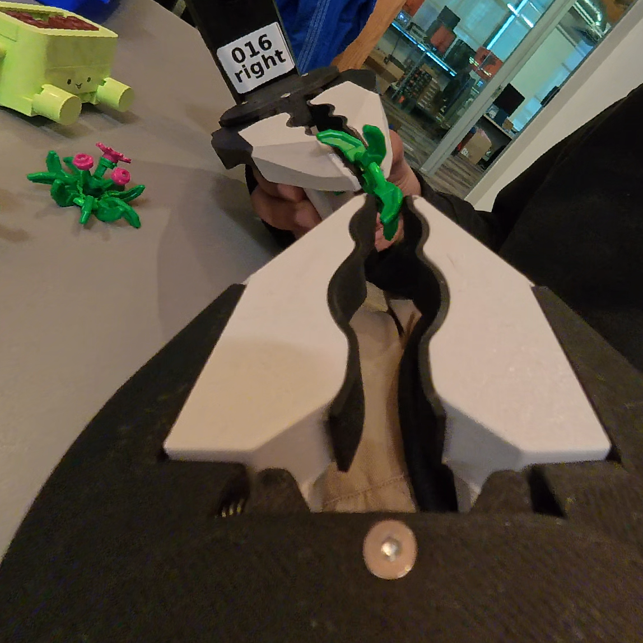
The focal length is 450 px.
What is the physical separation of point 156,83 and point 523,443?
1.278 feet

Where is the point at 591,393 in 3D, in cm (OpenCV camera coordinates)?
(4.4, 1.2, 6.9)

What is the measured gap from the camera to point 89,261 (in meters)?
0.202

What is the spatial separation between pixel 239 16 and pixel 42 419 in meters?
0.211

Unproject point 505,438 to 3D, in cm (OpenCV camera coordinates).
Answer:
(2.7, 1.7, 6.6)

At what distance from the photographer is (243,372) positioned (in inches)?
3.21

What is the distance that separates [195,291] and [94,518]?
165 millimetres

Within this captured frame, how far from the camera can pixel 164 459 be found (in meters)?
0.072

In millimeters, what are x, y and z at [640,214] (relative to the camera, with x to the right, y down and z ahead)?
(194, -64, 240)

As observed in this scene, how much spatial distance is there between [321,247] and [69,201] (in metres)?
0.158

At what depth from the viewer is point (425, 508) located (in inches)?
8.98

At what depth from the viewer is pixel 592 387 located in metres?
0.070

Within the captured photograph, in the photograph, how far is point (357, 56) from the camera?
2466mm

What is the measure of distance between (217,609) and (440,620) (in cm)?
2.2

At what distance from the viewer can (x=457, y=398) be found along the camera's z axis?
7.2cm

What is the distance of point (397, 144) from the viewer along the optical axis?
23.8cm

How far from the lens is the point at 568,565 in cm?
5.1
